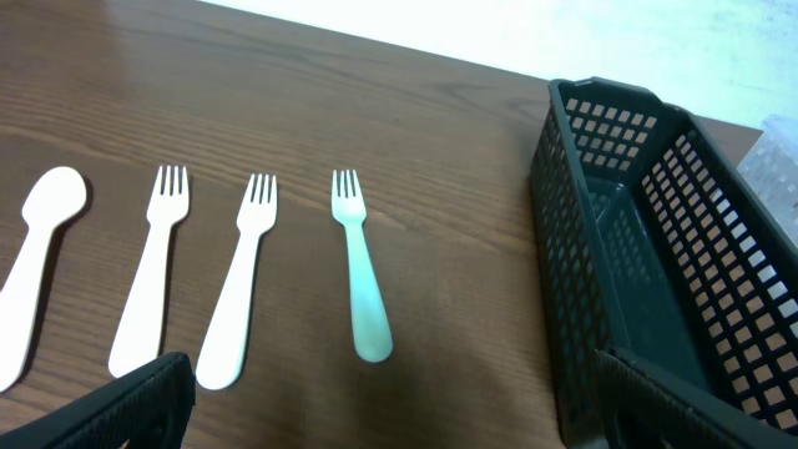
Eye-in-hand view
do i go right to grab the black basket at pixel <648, 237>? Write 1 for yes and 0 for no. -> 1
depth of the teal fork at pixel <355, 281>
(in mm) Roughly is fine. -> Approximately 270 millimetres
how far is the white spoon at pixel <31, 267> in front of gripper along the direction its pointing
(in mm) Roughly is fine. -> Approximately 130 millimetres
